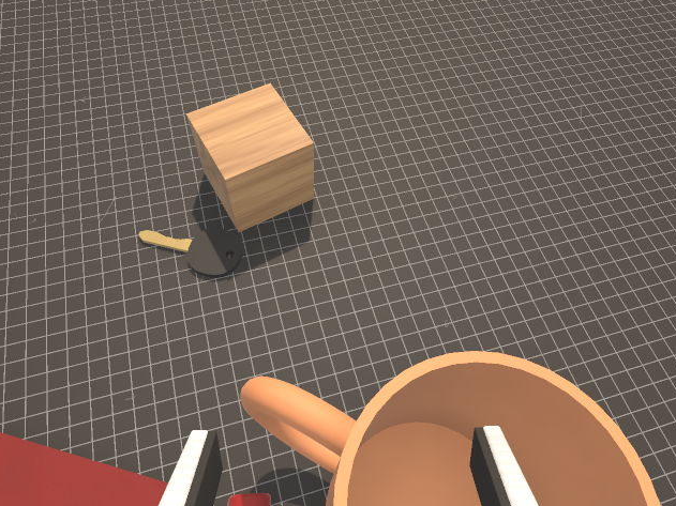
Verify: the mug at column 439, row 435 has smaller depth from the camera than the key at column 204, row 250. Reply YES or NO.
YES
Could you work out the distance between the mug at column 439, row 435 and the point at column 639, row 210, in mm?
166
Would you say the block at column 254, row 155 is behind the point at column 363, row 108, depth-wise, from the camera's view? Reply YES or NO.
NO
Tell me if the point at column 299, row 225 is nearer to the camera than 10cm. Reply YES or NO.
NO
